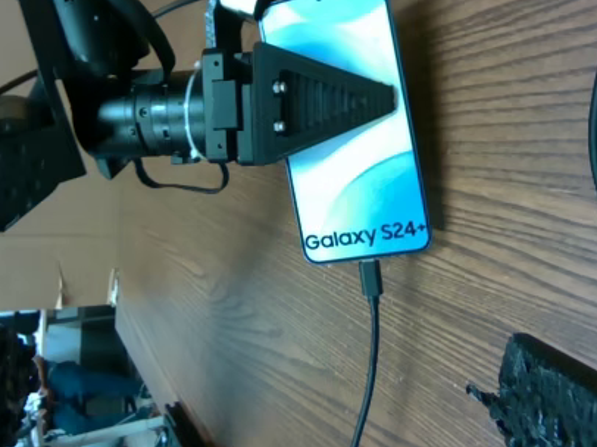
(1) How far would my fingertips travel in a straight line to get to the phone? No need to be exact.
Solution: 186 millimeters
